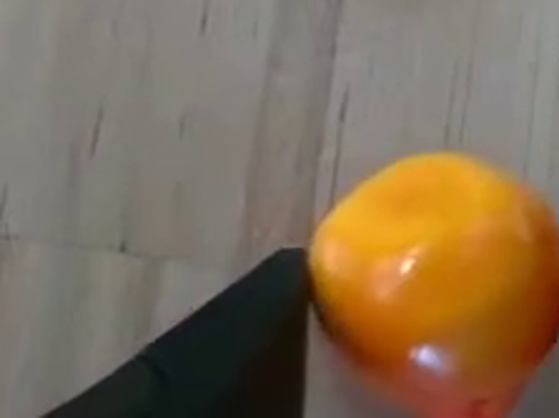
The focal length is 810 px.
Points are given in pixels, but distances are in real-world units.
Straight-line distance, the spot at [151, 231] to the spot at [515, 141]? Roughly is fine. Approx. 5 cm.
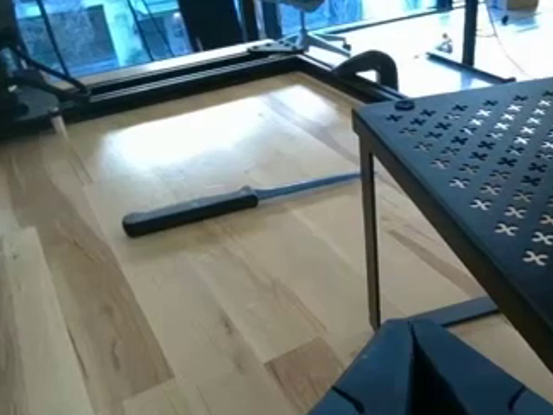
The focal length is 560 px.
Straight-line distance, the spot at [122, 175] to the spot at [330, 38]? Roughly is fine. Approx. 337 cm.
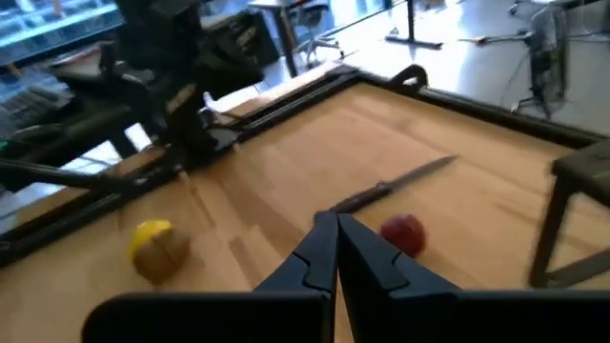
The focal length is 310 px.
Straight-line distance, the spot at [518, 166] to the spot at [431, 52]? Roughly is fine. Approx. 298 cm.
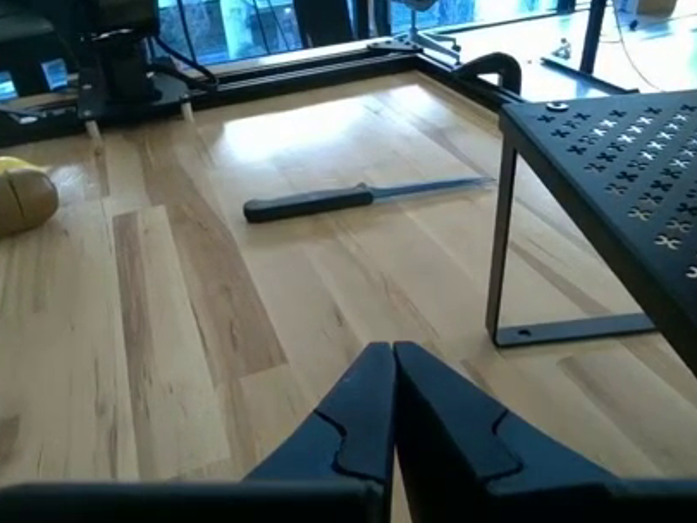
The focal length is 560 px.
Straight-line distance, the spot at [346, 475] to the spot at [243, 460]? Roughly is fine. Approx. 23 cm.
